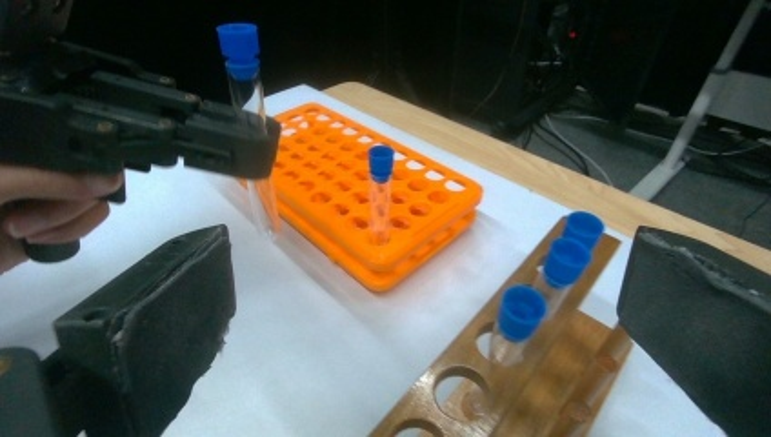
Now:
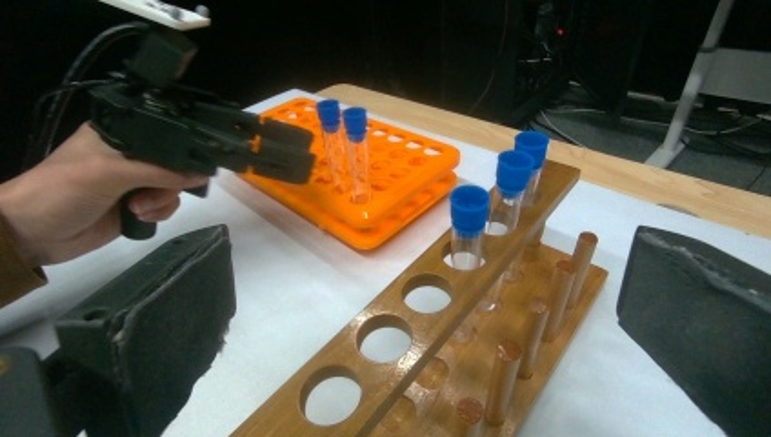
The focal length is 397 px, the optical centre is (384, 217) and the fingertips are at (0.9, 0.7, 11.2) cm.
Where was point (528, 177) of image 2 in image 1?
[579, 272]
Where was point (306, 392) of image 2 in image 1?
out of view
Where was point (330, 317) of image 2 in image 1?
[334, 359]
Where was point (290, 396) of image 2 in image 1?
out of view
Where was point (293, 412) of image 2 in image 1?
out of view
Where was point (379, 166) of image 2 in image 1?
[398, 199]
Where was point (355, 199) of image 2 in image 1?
[373, 237]
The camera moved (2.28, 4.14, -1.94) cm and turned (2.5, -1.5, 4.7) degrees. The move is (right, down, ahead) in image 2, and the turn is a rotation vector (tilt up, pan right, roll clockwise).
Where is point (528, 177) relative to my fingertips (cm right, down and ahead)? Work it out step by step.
Same point in image 1: (579, 272)
Lens distortion: small
Corrected for the turn = (579, 272) rotated by (-2.5, 1.5, -4.7) degrees = (598, 274)
Shift in y = 274 - 177 = 97 px
Pixels from centre = 274 - 217 = 57 px
Depth = (focal length * move down - pixels from centre * move ahead) / shift = (397 * 4.14 - 57 * (-1.94)) / 97 = (1643.58 - (-110.58)) / 97 = 1754.16 / 97 = 18.1 cm
Right of the camera = (x - centre x) * depth / focal length = (528 - 384) * 18.1 / 397 = 6.6 cm
Down from the camera = (y - centre y) * depth / focal length = (177 - 217) * 18.1 / 397 = -1.8 cm
Offset = (right, down, depth) - fingertips = (6.6, -1.8, 18.1) - (0.9, 0.7, 11.2) = (5.7, -2.5, 6.9) cm
Would the fingertips close on that exact spot? no
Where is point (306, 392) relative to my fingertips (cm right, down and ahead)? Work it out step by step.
Same point in image 1: out of view, so can't triangulate
Depth by eye ≈ 14.9 cm
Right of the camera = (x - centre x) * depth / focal length = (306 - 384) * 14.9 / 397 = -2.9 cm
Down from the camera = (y - centre y) * depth / focal length = (392 - 217) * 14.9 / 397 = 6.6 cm
Offset = (right, down, depth) - fingertips = (-2.9, 6.6, 14.9) - (0.9, 0.7, 11.2) = (-3.8, 5.9, 3.7) cm
Would the fingertips close on that exact spot? no
